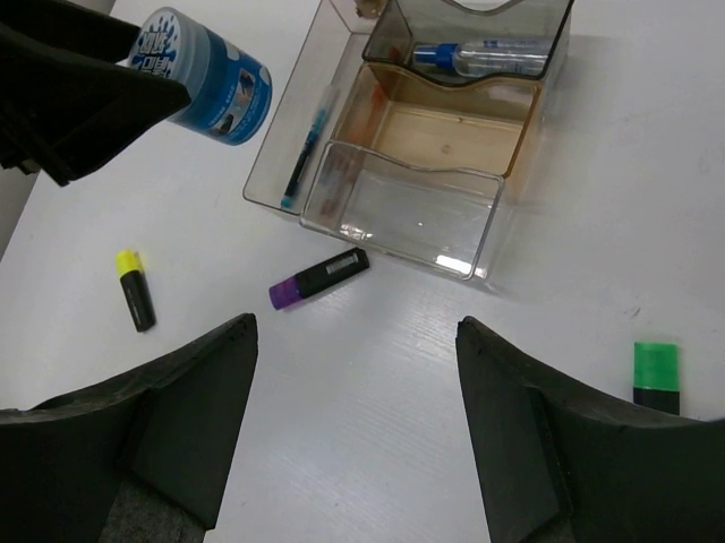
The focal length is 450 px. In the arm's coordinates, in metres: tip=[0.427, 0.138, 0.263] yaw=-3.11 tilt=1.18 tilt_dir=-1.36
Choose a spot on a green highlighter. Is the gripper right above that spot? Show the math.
Green highlighter: at (655, 359)
Going straight down, the gripper lands at: (482, 365)
Offset right in the picture ≈ 0.121 m
Offset up in the picture ≈ 0.001 m
Picture right, in the arm's axes = (cos(yaw), sin(yaw)) = (cos(-3.11), sin(-3.11)) = (-1.000, -0.032)
Picture up, in the arm's axes = (-sin(yaw), cos(yaw)) = (0.032, -1.000)
Move = offset right × picture right + offset up × picture up = 0.121 × (-1.000, -0.032) + 0.001 × (0.032, -1.000) = (-0.121, -0.005) m
Goal = tip + move = (0.427, 0.138) + (-0.121, -0.005) = (0.306, 0.133) m
Length of the move = √((-0.121)² + (-0.005)²) = 0.121 m
Lined up (within 0.02 m)? 0.121 ≥ 0.02, so no
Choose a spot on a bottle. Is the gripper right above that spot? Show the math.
Bottle: at (506, 55)
Going straight down, the gripper lands at: (482, 365)
Offset right in the picture ≈ 0.043 m
Offset up in the picture ≈ 0.261 m
Picture right, in the arm's axes = (cos(yaw), sin(yaw)) = (cos(-3.11), sin(-3.11)) = (-1.000, -0.032)
Picture up, in the arm's axes = (-sin(yaw), cos(yaw)) = (0.032, -1.000)
Move = offset right × picture right + offset up × picture up = 0.043 × (-1.000, -0.032) + 0.261 × (0.032, -1.000) = (-0.035, -0.262) m
Goal = tip + move = (0.427, 0.138) + (-0.035, -0.262) = (0.392, -0.124) m
Length of the move = √((-0.035)² + (-0.262)²) = 0.264 m
Lined up (within 0.02 m)? 0.264 ≥ 0.02, so no
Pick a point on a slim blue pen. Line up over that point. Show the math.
Slim blue pen: at (331, 93)
Going straight down, the gripper lands at: (482, 365)
Offset right in the picture ≈ -0.143 m
Offset up in the picture ≈ 0.293 m
Picture right, in the arm's axes = (cos(yaw), sin(yaw)) = (cos(-3.11), sin(-3.11)) = (-1.000, -0.032)
Picture up, in the arm's axes = (-sin(yaw), cos(yaw)) = (0.032, -1.000)
Move = offset right × picture right + offset up × picture up = -0.143 × (-1.000, -0.032) + 0.293 × (0.032, -1.000) = (0.152, -0.288) m
Goal = tip + move = (0.427, 0.138) + (0.152, -0.288) = (0.579, -0.150) m
Length of the move = √(0.152² + (-0.288)²) = 0.326 m
Lined up to begin with (within 0.02 m)? 0.326 ≥ 0.02, so no
